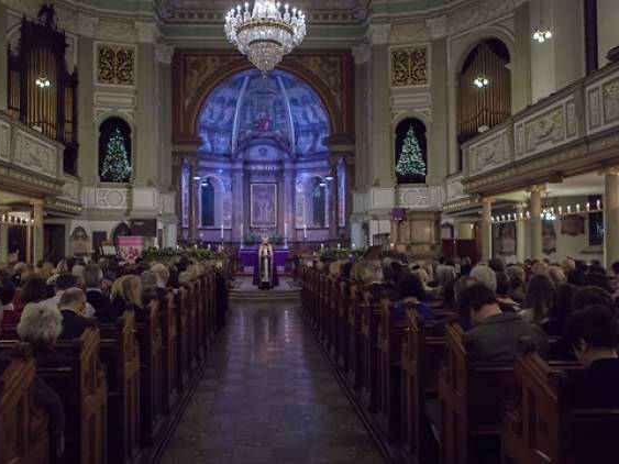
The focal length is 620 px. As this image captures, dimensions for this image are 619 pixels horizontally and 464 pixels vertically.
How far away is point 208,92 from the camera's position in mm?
22173

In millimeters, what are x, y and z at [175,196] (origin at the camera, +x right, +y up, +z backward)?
(-4836, 1287, -22012)

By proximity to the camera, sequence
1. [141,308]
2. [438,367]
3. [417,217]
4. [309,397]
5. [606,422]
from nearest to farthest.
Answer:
[606,422]
[438,367]
[141,308]
[309,397]
[417,217]

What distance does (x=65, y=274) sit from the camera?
5126mm

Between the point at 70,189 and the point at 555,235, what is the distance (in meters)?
13.2

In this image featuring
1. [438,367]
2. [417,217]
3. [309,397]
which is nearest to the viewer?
[438,367]

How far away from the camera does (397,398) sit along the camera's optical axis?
17.1 ft

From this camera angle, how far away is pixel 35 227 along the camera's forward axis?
45.4 feet

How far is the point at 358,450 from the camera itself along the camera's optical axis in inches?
192

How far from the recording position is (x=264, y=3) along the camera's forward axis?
1467 centimetres

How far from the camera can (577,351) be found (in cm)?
275

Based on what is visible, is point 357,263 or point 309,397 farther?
point 357,263

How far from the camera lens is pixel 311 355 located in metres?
9.05

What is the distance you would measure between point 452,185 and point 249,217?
11.8 meters

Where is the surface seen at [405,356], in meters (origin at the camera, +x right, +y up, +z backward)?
(0.73, -0.96, -4.77)

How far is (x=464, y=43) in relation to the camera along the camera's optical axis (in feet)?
62.8

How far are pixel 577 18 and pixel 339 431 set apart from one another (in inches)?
480

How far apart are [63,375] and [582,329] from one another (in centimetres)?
257

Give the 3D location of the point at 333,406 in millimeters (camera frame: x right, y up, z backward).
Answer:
(241, -1753, -6230)

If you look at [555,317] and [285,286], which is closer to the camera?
[555,317]

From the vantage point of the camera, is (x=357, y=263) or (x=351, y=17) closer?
(x=357, y=263)

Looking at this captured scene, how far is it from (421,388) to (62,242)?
16.8 m

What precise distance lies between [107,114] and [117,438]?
1677 cm
